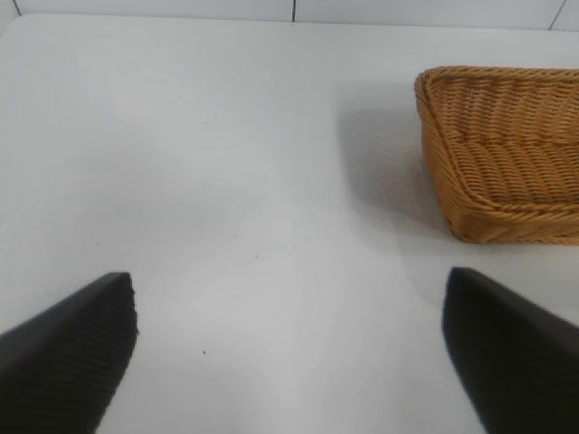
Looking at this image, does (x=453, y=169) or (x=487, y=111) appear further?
(x=487, y=111)

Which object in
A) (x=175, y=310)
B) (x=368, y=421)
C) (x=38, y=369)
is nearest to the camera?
(x=38, y=369)

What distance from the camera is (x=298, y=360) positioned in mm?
360

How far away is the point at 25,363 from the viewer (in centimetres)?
7.7

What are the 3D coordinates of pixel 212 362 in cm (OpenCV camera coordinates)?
(-6.3, 11.9, 35.5)

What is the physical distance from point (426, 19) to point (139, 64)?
0.417 metres

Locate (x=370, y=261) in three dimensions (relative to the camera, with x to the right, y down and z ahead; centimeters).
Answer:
(6.8, 5.2, 42.3)

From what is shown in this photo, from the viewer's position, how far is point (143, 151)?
0.497 meters

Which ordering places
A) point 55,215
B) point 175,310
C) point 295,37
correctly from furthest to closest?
point 295,37 → point 55,215 → point 175,310

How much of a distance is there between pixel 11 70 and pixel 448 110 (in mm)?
515

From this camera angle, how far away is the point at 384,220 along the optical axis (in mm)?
456

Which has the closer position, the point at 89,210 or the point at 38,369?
the point at 38,369

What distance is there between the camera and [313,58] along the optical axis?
2.064ft

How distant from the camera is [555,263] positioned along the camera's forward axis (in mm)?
434

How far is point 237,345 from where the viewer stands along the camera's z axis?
36.5cm

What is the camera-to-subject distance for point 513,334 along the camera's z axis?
93 mm

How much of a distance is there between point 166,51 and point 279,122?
0.198m

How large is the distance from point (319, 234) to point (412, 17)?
1.392 ft

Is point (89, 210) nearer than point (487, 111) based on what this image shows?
Yes

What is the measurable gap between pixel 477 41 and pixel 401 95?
0.192m

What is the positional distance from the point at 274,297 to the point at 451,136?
0.909 feet

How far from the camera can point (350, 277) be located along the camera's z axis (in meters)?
0.411

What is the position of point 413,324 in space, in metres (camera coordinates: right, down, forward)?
(0.098, 0.098, 0.386)
